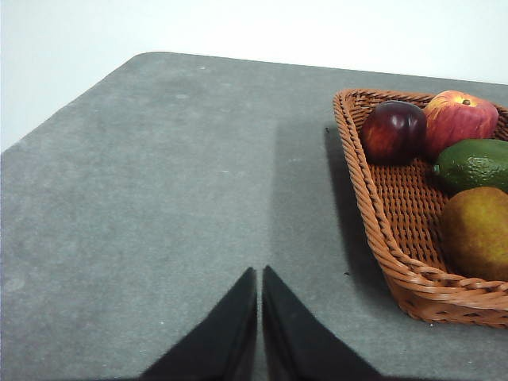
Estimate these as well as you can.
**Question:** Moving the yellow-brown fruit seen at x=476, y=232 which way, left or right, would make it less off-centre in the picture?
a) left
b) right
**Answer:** a

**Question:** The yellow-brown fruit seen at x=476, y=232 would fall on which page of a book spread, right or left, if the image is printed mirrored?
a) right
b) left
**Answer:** b

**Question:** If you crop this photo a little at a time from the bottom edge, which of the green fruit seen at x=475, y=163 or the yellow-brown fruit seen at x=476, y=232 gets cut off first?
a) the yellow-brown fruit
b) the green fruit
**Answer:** a

